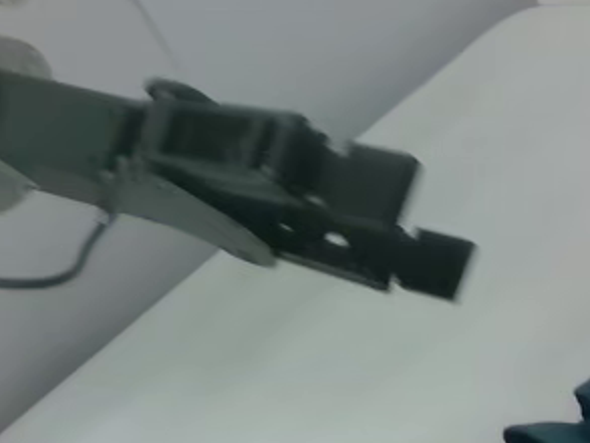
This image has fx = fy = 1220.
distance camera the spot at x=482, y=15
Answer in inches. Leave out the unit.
36.0
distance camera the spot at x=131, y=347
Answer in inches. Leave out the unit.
30.4
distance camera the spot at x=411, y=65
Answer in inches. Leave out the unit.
35.6
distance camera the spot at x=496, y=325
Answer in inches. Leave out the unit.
21.1
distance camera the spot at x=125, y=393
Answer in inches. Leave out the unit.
28.2
